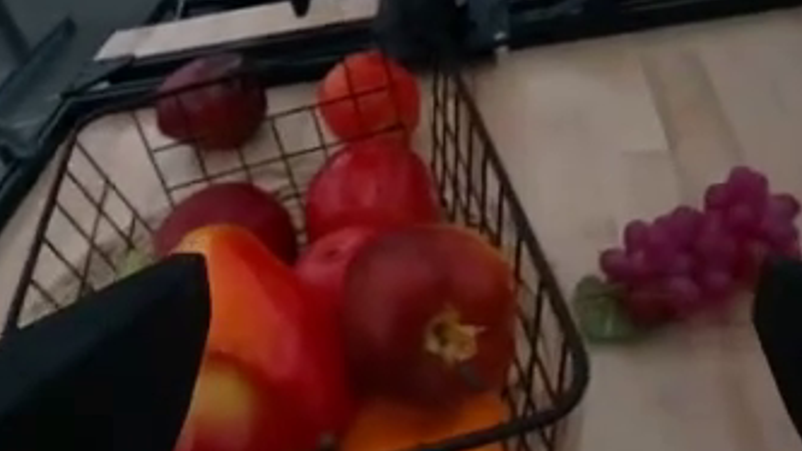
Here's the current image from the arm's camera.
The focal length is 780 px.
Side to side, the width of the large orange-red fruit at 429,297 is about 0.069 m.
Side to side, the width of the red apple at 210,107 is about 0.089 m.
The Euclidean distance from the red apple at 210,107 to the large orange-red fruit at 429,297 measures 0.385 m.
